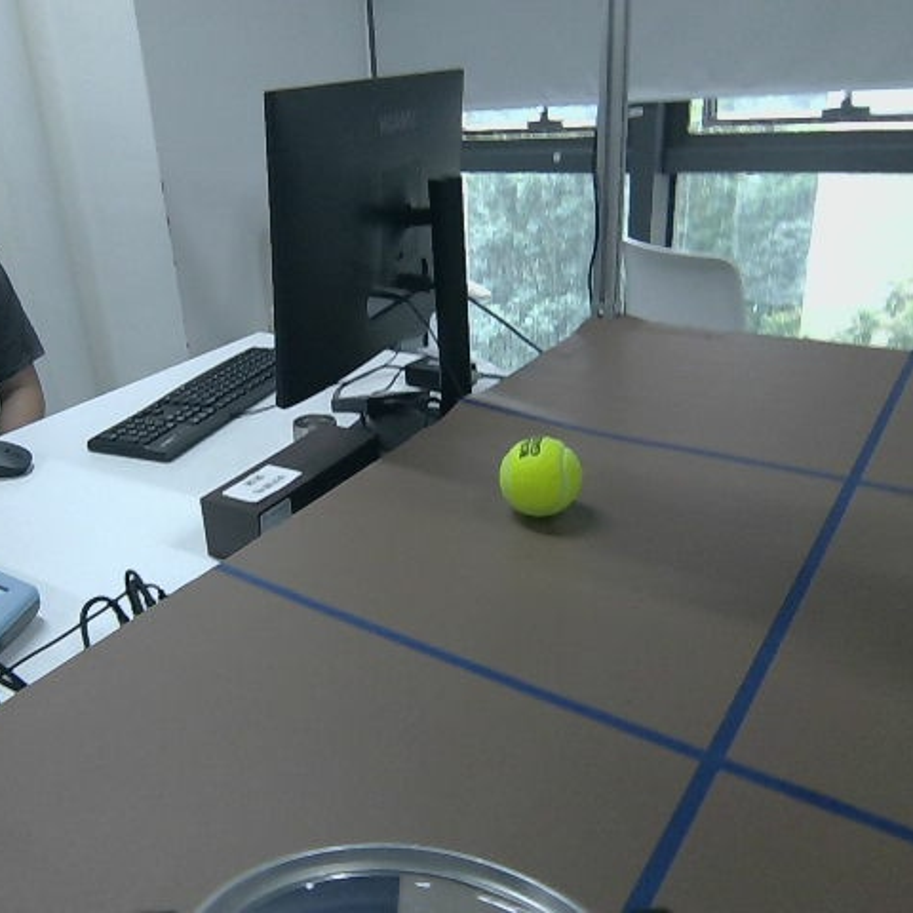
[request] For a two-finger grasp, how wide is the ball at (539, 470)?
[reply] I'd estimate 2.7 in.
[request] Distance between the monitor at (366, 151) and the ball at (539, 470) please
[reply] roughly 17.6 in
